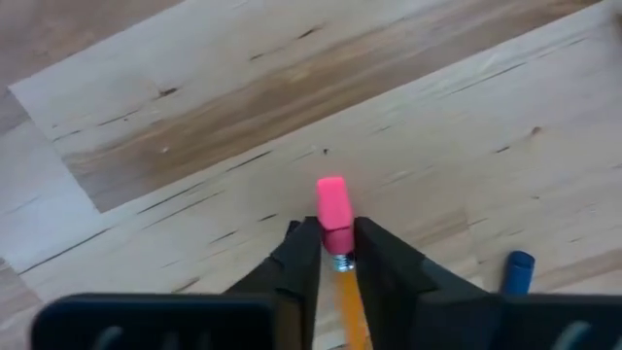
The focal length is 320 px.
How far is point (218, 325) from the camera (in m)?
0.04
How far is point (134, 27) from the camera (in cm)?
8.2
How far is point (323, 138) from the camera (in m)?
0.09
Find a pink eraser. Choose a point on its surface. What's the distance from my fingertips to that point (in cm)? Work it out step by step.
Where the fingertips would meet: at (342, 232), depth ≈ 11.0 cm
Pink eraser: at (335, 215), depth ≈ 9.7 cm
Ahead = object depth − fingertip depth = 9.7 − 11.0 = -1.3 cm
Right of the fingertips ≈ -0.3 cm
Down from the fingertips ≈ -0.8 cm
Total distance = √(ahead² + right² + down²) = √((-1.3)² + (-0.3)² + (-0.8)²) = 1.6 cm
